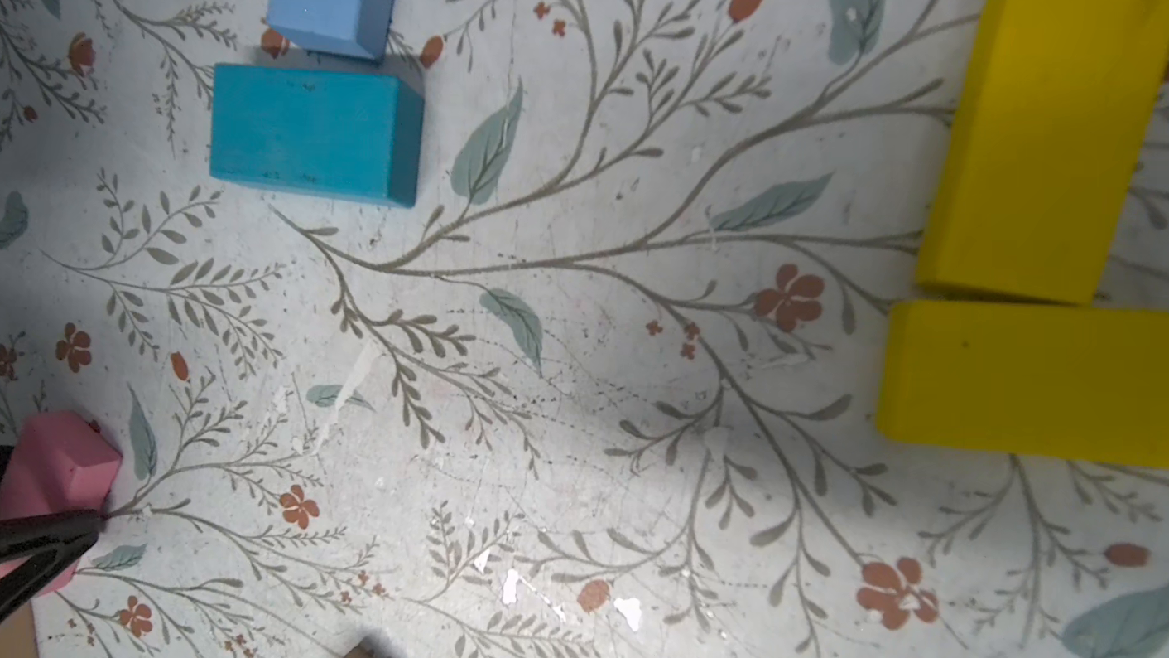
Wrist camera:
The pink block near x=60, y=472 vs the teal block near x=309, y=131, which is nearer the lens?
The teal block sits closer.
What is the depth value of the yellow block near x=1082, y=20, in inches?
It's 4.3 in away.
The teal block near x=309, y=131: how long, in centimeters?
Looks like 6.1 cm.
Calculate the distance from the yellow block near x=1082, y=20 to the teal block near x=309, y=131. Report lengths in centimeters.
Straight line: 18.0 cm.
